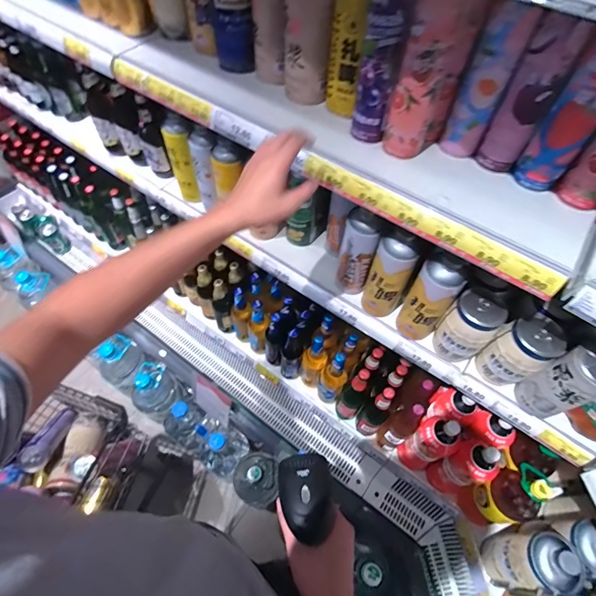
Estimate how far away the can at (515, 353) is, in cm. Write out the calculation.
Endpoints: (483, 379), (558, 324)
Actual size ~ 18.5 cm
Size in pixels = sqrt((558 - 483)**2 + (379 - 324)**2) = 93 px
Focal length ~ 360 px
Depth = focal length * actual size / size in pixels = 360 * 18.5 / 93 = 71.6 cm
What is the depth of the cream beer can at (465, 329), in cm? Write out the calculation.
Endpoints: (499, 292), (447, 362)
Actual size ~ 17.9 cm
Size in pixels = sqrt((499 - 447)**2 + (362 - 292)**2) = 87 px
Depth = focal length * actual size / size in pixels = 360 * 17.9 / 87 = 74.1 cm
